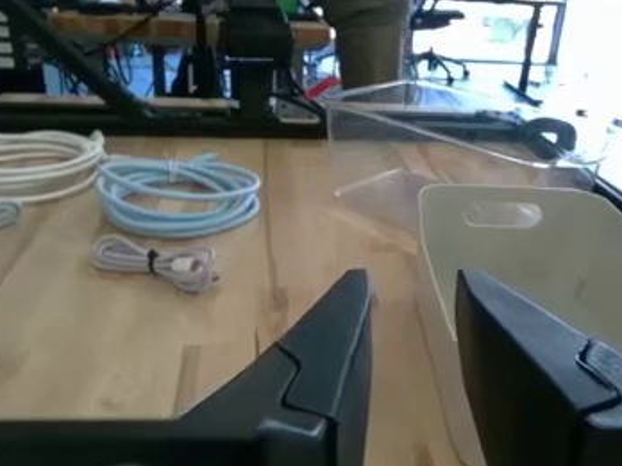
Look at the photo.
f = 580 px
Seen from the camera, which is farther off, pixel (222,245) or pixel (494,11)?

Pixel (494,11)

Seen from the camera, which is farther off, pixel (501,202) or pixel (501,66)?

Pixel (501,66)

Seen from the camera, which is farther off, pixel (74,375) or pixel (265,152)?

Pixel (265,152)

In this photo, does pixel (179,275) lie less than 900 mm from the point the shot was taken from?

Yes

